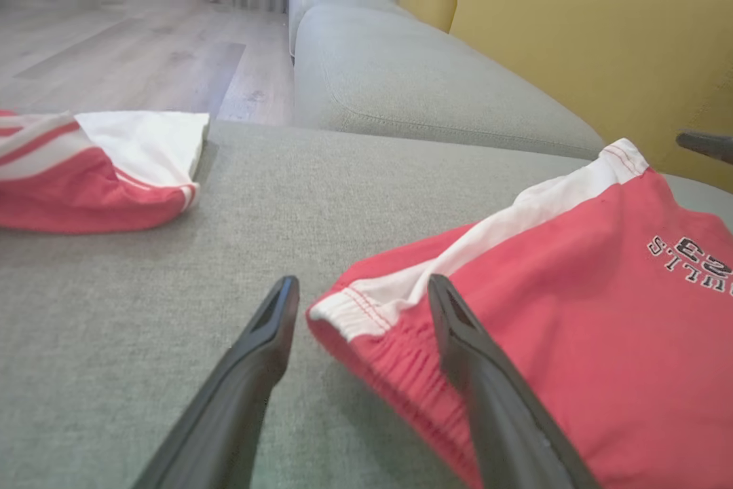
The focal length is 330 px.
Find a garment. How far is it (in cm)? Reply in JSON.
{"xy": [31, 174], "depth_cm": 12.9}
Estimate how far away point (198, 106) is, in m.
1.169
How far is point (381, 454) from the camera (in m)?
0.108
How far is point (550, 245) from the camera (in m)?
0.161
